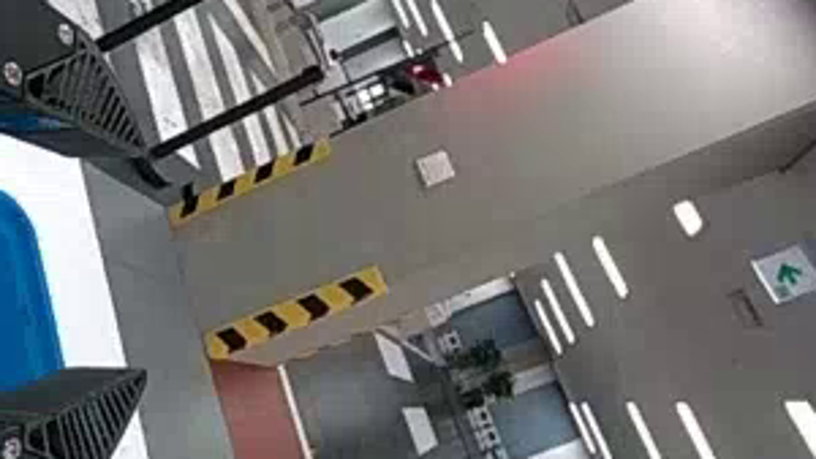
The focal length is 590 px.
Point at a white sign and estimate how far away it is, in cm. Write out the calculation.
Location: (790, 272)
Endpoints: (761, 284), (814, 263)
Apparent span = sqrt((814 - 761)^2 + (284 - 263)^2) = 57 px
Physical span ≈ 25.6 cm
Depth = focal length * physical span / apparent span = 590 * 25.6 / 57 = 265.0 cm
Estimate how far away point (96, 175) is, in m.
2.209
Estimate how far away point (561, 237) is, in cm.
261.2
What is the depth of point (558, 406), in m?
11.180
